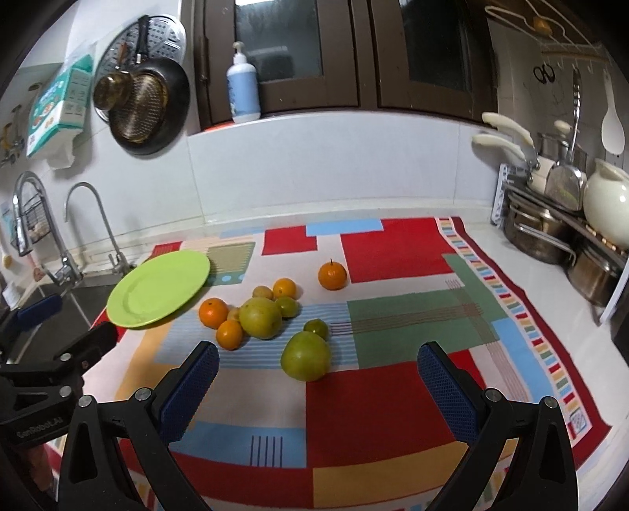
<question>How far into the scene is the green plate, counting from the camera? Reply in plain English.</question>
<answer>The depth is 14.5 inches.</answer>
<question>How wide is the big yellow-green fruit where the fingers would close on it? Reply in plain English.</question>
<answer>1.9 inches, roughly.</answer>
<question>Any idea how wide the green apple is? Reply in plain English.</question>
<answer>Best guess: 1.8 inches.</answer>
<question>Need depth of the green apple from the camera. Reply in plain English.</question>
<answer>The depth is 8.2 inches.</answer>
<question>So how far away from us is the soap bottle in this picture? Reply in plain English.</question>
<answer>About 13.9 inches.</answer>
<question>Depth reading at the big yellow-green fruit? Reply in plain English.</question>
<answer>About 10.1 inches.</answer>
